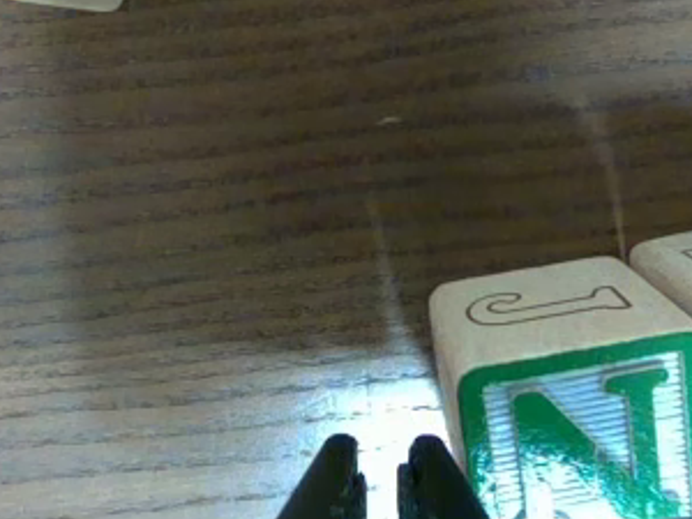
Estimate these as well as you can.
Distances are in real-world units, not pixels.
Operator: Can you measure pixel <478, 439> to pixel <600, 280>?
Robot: 32 mm
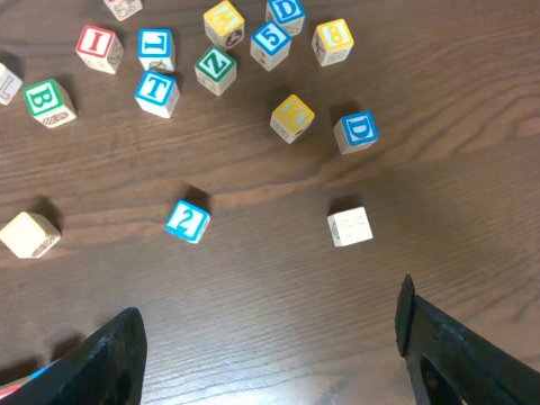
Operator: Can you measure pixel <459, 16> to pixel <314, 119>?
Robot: 213 mm
